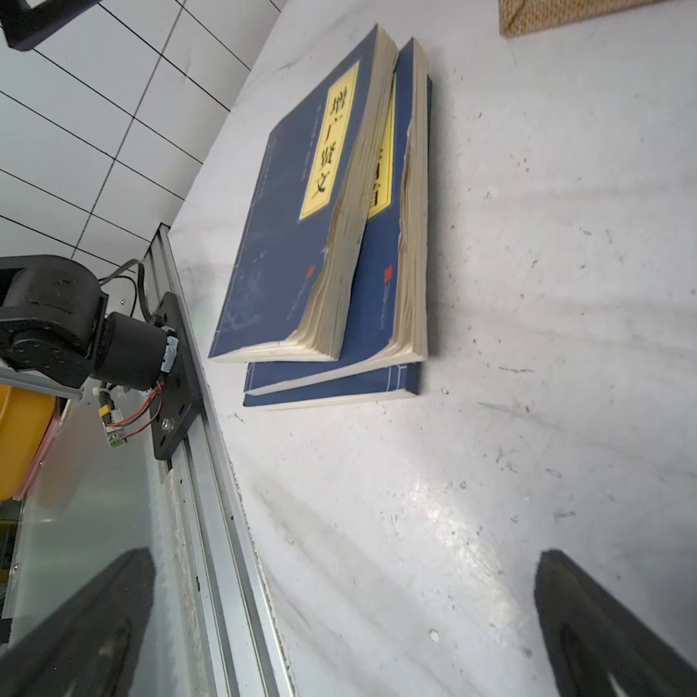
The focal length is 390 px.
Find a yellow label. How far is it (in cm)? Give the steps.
Location: (341, 95)
Edge pixels: (314, 212), (346, 71)
Apparent span = sqrt((346 - 314)^2 + (212 - 71)^2) = 145 px
Physical span ≈ 9.0 cm
Depth = focal length * physical span / apparent span = 390 * 9.0 / 145 = 24.2 cm
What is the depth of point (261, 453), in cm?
25.4
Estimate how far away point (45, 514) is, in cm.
58.6
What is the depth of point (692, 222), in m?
0.124
